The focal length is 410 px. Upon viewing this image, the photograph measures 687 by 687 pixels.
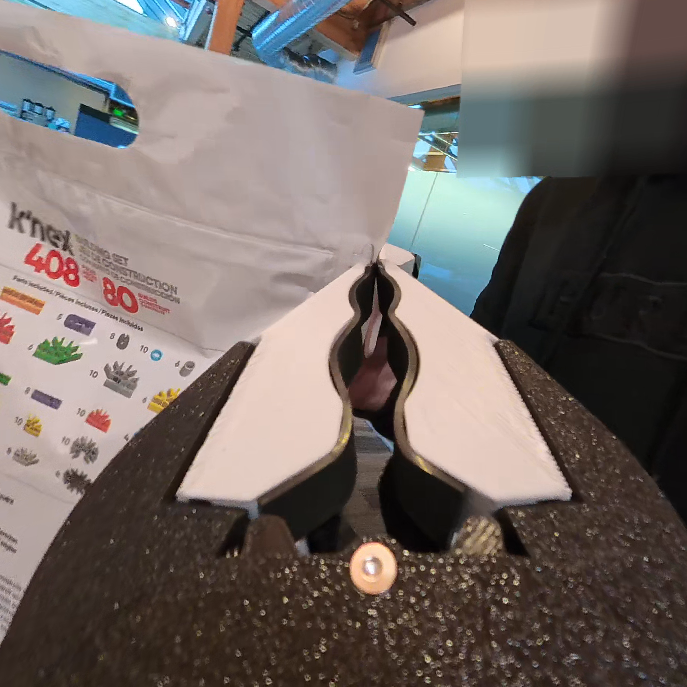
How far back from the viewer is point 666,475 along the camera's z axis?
0.732ft

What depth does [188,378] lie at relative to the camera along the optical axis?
0.591ft

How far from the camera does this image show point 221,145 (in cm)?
13.2

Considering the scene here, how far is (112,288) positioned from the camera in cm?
17.5

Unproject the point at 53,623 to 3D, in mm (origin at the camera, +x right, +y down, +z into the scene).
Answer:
(-35, 33, 57)

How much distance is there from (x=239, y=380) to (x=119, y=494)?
0.090ft

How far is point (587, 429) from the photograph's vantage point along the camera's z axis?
0.07 metres

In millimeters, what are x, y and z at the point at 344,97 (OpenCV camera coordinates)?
(1, -76, 119)

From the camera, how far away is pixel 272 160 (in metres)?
0.13

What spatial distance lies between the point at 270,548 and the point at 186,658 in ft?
0.05

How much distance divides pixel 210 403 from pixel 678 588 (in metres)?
0.08

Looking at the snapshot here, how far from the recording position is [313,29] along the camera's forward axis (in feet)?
11.82

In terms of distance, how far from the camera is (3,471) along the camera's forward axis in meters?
0.21

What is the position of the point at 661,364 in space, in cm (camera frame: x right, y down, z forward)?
(19.6, 1.1, 23.5)

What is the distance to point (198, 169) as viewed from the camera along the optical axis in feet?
0.45
